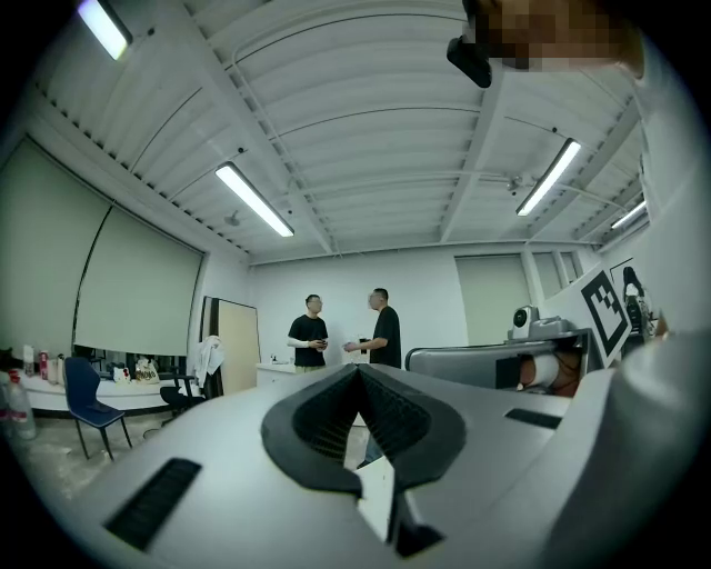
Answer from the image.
### From where the camera stands, is the point at (393,202) or the point at (504,237) closer? Format: JSON
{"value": "point at (393,202)"}

### Can you measure the point at (504,237) to the point at (286,238)? Report lengths in m. Format: JSON
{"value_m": 4.09}

### Measure the point at (370,242) to the point at (393,202), straight line. Report lengths in m. Format: JSON
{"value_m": 0.94}

### The point at (353,317) to the point at (432,213), how far? Report lengths in m. Format: JSON
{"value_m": 2.06}

### Would you say the point at (434,203) lies more than 1 m from where the camera is? Format: JSON
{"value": true}

